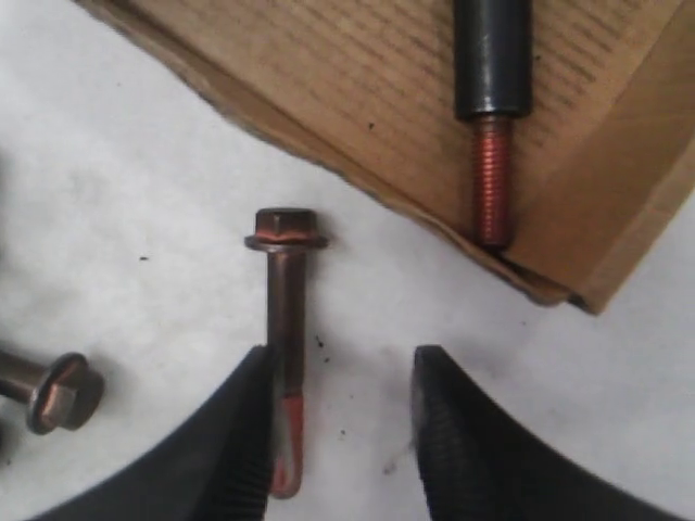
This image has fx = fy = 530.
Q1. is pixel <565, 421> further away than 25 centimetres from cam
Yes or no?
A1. No

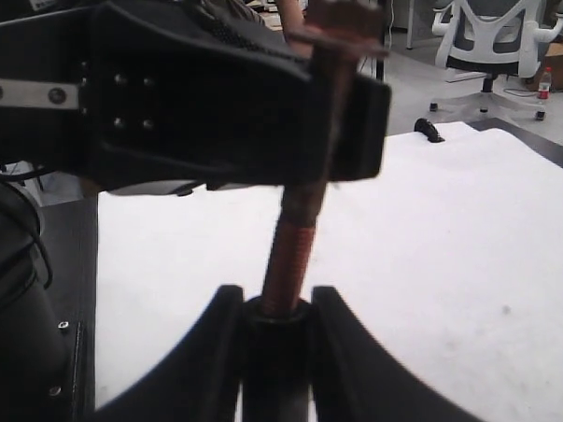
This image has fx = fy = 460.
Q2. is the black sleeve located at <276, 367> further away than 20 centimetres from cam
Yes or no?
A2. No

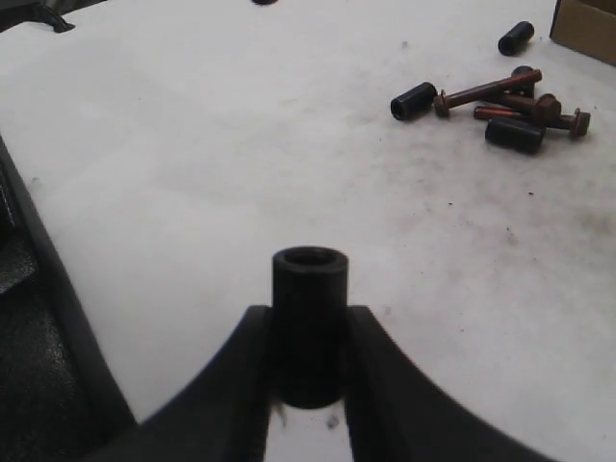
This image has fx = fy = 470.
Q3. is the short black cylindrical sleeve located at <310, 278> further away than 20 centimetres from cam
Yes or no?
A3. No

